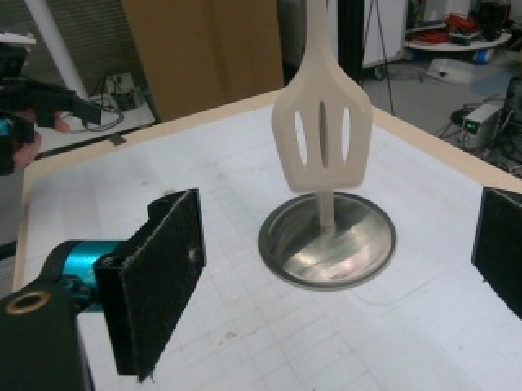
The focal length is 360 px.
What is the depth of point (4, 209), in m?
1.586
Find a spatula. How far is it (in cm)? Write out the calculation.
Pixel: (322, 98)
Endpoints: (273, 114), (371, 114)
Span in pixels = 371 - 273 = 98 px
Physical span ≈ 8.0 cm
Depth = focal length · physical span / span in pixels = 360 · 8.0 / 98 = 29.4 cm
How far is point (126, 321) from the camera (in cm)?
6.3
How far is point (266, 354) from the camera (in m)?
0.282
